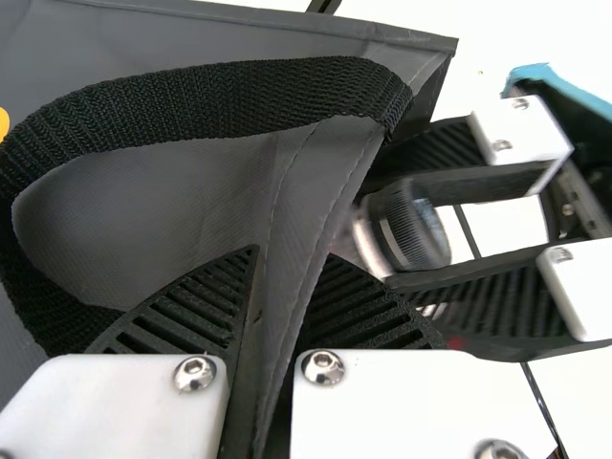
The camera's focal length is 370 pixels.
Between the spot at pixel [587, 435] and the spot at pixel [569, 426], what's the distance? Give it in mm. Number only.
41

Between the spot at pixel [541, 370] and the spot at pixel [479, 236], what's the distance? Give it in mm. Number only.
205

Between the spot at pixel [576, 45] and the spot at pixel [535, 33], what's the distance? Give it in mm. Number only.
69

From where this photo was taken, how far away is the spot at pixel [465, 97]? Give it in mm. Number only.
647

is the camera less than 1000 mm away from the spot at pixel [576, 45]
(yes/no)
Yes

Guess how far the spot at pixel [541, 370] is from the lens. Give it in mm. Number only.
522

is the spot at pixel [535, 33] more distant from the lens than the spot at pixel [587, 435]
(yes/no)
Yes

